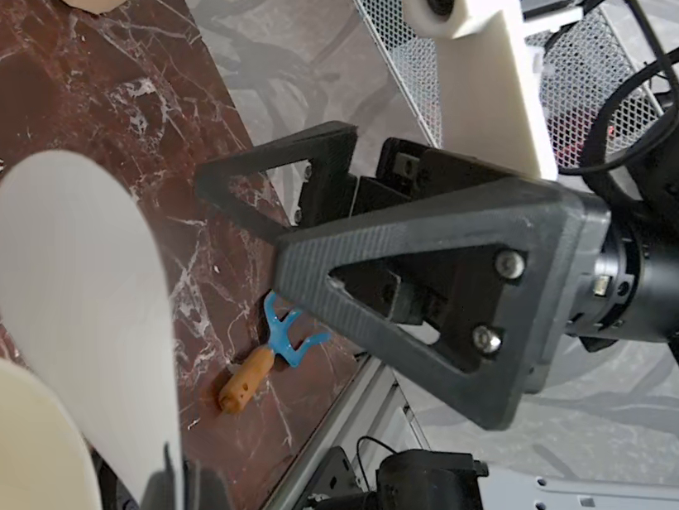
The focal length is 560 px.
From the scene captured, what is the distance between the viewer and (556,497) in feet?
1.520

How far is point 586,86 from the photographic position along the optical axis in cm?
61.6

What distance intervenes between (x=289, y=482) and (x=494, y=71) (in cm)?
41.1

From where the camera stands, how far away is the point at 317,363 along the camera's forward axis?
65.5 cm

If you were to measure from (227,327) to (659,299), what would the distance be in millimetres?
356

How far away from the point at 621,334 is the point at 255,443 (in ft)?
1.087

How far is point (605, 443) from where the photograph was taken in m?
0.774

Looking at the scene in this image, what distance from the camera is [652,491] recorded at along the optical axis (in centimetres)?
47.3

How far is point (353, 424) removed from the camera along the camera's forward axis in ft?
2.180

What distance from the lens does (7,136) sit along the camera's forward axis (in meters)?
0.364

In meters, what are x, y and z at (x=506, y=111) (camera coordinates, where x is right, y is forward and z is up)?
(0.055, 0.216, 0.049)

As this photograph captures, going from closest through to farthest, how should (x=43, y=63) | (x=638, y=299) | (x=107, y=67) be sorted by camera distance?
(x=638, y=299) → (x=43, y=63) → (x=107, y=67)

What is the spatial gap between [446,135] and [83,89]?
35.8 cm

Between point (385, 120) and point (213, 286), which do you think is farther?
point (385, 120)

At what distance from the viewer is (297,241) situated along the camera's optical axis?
0.153 m

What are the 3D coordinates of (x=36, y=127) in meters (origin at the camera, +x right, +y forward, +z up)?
(-0.239, 0.393, 0.093)

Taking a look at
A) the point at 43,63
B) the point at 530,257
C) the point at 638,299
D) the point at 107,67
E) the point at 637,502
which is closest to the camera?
the point at 530,257

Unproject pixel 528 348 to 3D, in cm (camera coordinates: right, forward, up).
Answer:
(4.7, 17.6, -2.2)

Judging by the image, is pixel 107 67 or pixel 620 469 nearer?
pixel 107 67

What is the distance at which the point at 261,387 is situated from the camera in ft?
1.789

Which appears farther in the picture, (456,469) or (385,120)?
(385,120)

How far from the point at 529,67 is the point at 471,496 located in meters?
0.337

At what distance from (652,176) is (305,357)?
44.2 cm
